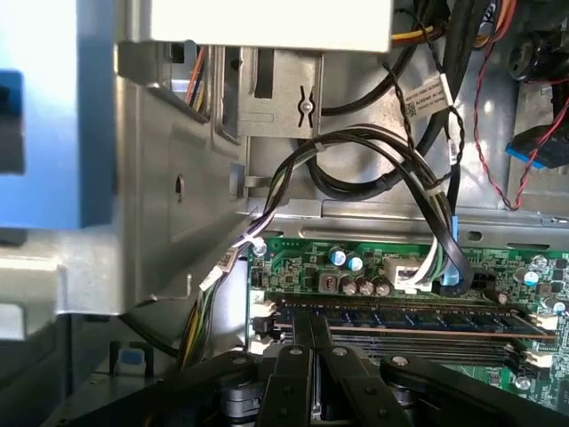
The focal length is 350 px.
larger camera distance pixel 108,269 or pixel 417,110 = Pixel 417,110.
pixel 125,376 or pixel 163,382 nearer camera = Pixel 163,382.
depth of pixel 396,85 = 15.9cm.
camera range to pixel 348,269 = 19.6cm.
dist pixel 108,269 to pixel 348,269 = 16.1cm.
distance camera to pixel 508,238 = 20.4cm.
